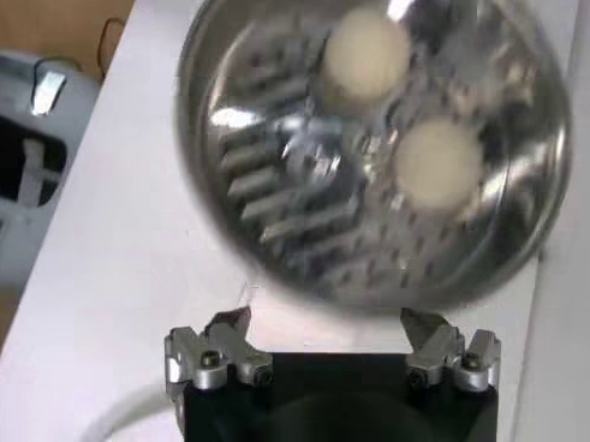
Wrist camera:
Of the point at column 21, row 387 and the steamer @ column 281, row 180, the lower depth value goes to the steamer @ column 281, row 180.
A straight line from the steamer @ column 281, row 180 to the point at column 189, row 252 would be 19 centimeters long.
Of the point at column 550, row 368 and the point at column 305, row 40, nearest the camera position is the point at column 305, row 40.
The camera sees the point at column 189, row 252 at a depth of 47 centimeters.
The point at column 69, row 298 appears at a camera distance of 45 centimeters.
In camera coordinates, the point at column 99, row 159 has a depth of 48 centimeters.
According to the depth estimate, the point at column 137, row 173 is 48 centimeters from the camera.
